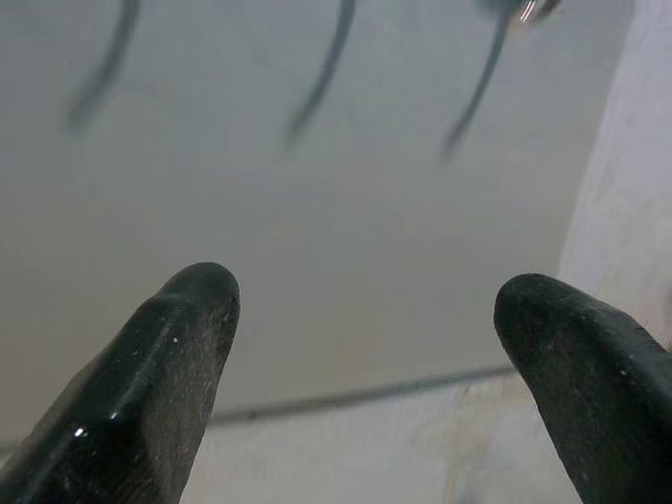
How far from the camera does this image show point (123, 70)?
0.376 ft

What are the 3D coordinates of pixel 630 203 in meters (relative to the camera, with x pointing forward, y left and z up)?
(0.209, -0.143, 0.024)

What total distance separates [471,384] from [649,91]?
0.16 meters

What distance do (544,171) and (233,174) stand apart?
0.13 m

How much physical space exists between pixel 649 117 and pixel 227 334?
0.21 metres

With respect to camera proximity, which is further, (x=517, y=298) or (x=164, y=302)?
(x=517, y=298)

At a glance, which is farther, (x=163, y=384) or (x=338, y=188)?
(x=338, y=188)

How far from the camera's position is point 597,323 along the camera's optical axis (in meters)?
0.07

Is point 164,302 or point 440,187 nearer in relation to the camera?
point 164,302

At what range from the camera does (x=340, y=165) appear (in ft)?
0.48

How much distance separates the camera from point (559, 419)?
0.08m

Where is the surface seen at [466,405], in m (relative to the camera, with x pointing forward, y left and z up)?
(0.221, -0.066, -0.080)

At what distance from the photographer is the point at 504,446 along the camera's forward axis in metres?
0.25

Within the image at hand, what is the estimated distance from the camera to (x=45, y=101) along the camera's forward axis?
0.11 meters

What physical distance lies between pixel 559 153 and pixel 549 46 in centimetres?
4.4

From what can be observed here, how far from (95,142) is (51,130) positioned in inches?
0.41

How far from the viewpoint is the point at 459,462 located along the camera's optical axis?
23.8 centimetres

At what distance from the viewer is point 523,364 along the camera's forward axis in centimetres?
9.0

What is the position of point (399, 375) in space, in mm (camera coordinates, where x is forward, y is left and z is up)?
(194, -27, -57)

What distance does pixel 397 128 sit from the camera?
149 millimetres

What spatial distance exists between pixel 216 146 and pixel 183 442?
0.09m

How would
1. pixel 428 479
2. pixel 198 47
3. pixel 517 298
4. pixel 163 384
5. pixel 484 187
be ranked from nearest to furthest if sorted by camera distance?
pixel 163 384 < pixel 517 298 < pixel 198 47 < pixel 484 187 < pixel 428 479

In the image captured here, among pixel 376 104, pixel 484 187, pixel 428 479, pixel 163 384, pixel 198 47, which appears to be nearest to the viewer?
pixel 163 384
